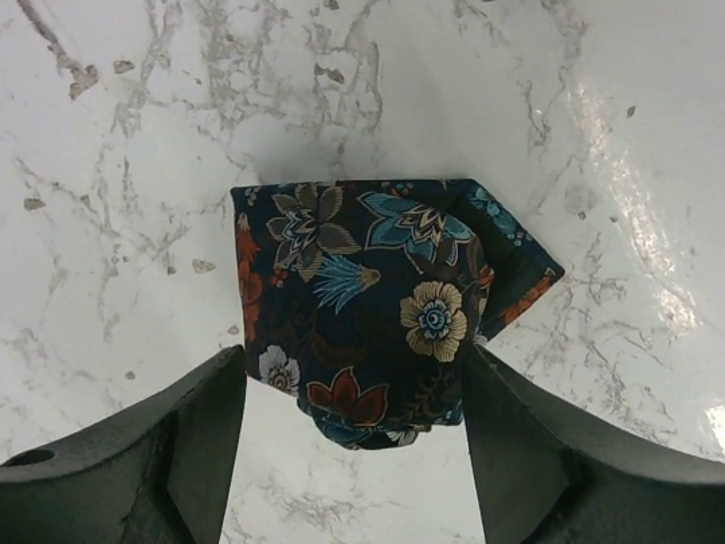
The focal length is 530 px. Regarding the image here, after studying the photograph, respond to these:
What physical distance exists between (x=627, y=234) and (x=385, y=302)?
116 millimetres

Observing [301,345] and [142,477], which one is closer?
[142,477]

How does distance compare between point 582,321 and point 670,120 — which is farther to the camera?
point 582,321

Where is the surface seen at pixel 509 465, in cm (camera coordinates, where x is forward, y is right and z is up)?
(9.9, 2.8, -3.7)

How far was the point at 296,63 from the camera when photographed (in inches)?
8.36

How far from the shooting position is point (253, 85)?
0.711 ft

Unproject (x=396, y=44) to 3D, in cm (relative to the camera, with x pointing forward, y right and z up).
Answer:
(20.6, 1.3, 8.8)

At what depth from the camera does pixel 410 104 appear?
0.211m

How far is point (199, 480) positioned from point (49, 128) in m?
0.198

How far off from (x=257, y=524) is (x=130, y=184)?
7.45 inches

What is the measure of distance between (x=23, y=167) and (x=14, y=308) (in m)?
0.073

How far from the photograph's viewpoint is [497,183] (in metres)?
0.216

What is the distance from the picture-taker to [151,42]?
0.217 m

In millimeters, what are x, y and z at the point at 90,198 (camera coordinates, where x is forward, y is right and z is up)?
(240, -125, 34)

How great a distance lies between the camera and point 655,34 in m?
0.194

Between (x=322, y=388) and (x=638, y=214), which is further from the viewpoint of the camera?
(x=638, y=214)

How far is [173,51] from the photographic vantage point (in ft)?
0.711

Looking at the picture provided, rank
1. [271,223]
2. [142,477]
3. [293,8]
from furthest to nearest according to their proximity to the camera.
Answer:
[293,8] > [271,223] > [142,477]

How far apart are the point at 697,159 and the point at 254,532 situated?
0.913 feet

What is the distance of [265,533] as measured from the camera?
0.931ft

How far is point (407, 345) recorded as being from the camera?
0.532 ft

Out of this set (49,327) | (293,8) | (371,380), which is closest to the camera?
(371,380)

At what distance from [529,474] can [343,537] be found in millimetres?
223
